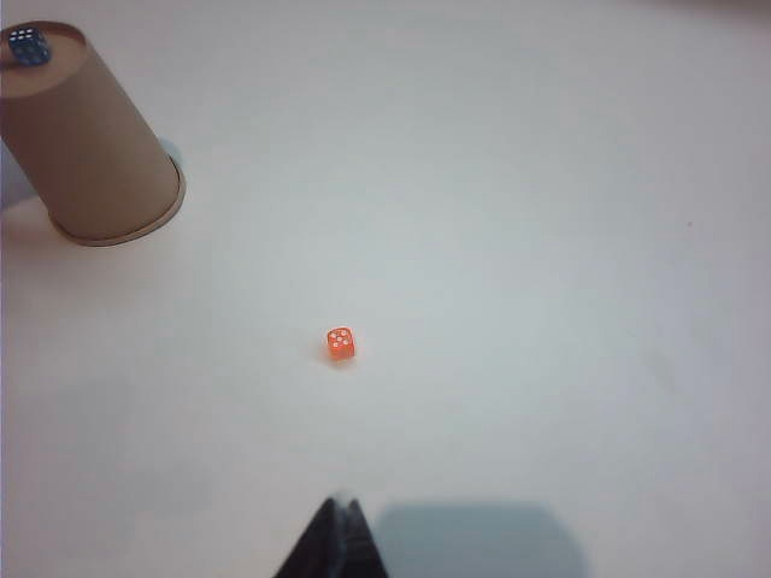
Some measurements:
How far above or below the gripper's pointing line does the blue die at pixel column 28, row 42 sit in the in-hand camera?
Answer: 4.8 centimeters up.
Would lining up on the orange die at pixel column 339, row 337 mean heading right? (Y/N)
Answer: N.
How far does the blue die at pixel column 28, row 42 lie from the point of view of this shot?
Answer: Approx. 23.8 centimeters.
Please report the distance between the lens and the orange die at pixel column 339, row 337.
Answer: Approx. 26.4 centimeters.
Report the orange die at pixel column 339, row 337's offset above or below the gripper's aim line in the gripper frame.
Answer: 7.7 centimeters down.
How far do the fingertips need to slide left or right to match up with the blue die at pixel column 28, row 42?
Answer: 15.4 centimeters to the left.
